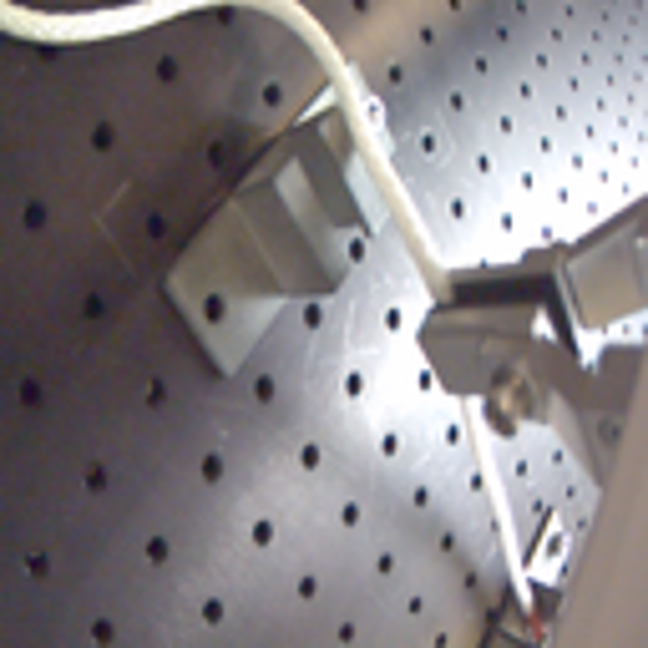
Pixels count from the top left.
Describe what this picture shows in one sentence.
A grey metal surface dotted with a grid of dark holes holds an angular metal bracket, with a pale cable running across the view and more metal hardware at the right.

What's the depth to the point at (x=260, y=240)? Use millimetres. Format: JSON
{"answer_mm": 151}

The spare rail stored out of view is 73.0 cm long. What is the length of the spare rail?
The spare rail is 73.0 cm long.

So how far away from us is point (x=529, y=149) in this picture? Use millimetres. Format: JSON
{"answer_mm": 236}

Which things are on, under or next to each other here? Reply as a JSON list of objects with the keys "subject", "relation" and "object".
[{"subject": "angular metal bracket", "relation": "on", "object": "metal surface with holes"}, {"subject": "pale cable", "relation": "next to", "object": "angular metal bracket"}]

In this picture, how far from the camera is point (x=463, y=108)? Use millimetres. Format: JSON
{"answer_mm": 208}

